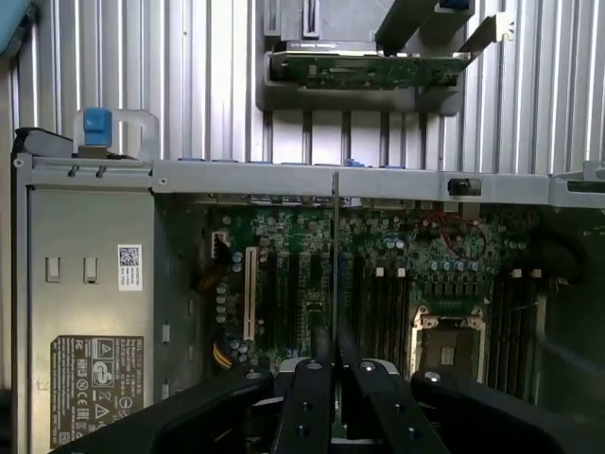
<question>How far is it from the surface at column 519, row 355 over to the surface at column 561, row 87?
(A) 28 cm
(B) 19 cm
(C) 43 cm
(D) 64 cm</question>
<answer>A</answer>
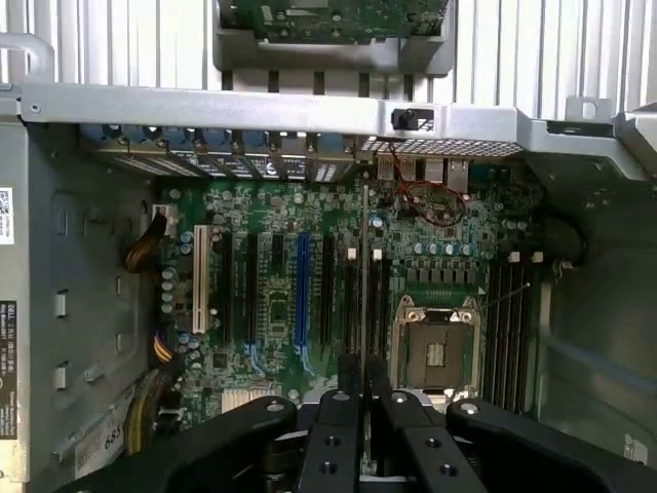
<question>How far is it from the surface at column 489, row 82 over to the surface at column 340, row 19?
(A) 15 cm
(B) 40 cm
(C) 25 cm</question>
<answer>A</answer>
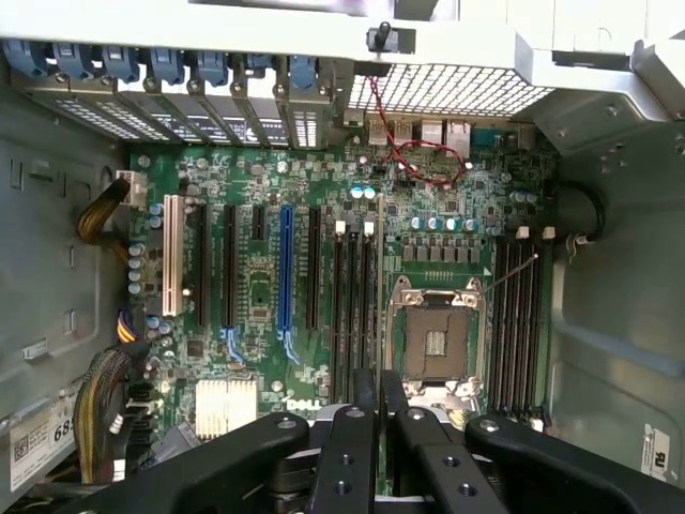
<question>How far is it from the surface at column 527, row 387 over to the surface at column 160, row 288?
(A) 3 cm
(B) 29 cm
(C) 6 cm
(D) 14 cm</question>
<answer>B</answer>
